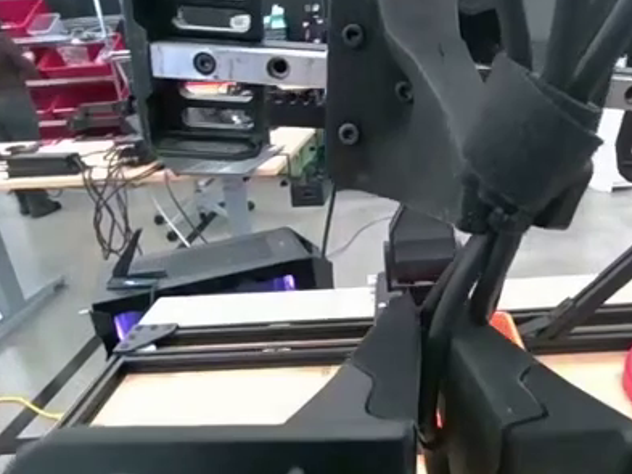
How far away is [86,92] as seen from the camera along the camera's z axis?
15.418ft

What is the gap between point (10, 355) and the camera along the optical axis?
2451mm

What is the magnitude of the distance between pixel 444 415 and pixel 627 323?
60.5cm

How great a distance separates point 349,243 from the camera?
9.503 ft

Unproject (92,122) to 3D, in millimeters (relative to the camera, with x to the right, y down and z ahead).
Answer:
(-973, -503, 2418)

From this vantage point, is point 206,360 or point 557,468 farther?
point 206,360

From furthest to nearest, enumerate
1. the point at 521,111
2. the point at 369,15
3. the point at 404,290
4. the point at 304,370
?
the point at 304,370, the point at 404,290, the point at 369,15, the point at 521,111

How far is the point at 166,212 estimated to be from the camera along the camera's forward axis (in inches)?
133.57

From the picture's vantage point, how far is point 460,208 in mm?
89

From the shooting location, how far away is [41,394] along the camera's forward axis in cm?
215.4

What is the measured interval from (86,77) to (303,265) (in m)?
4.132

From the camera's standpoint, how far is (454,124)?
9.7 cm

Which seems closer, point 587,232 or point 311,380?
point 311,380

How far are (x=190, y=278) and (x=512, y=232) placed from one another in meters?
1.211

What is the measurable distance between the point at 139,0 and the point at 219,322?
1.973 ft

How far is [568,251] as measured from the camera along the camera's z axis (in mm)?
2800

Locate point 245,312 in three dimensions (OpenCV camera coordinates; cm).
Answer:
(-9.6, 10.5, 74.4)

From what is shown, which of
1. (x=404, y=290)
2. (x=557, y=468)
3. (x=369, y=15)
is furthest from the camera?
(x=404, y=290)

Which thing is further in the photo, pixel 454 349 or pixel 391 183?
pixel 391 183

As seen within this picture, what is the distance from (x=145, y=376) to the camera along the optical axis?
25.44 inches

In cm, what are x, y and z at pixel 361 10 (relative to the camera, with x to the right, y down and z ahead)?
(1.1, -5.4, 12.2)

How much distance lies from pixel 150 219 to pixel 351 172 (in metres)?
3.374

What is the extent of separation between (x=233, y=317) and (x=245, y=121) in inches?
23.47
